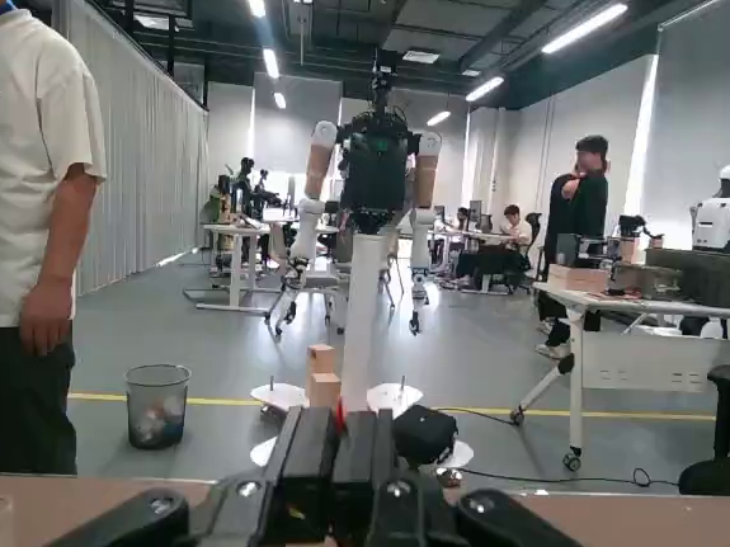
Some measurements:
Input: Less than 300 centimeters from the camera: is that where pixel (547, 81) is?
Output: No.
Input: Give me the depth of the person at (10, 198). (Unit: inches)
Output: 37.9 inches.
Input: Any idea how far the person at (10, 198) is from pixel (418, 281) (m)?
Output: 1.450 meters.
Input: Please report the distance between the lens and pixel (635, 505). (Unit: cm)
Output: 49.6 centimeters.
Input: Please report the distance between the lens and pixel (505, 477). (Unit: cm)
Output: 196.4 centimeters.
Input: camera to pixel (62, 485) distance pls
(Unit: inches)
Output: 17.7 inches.
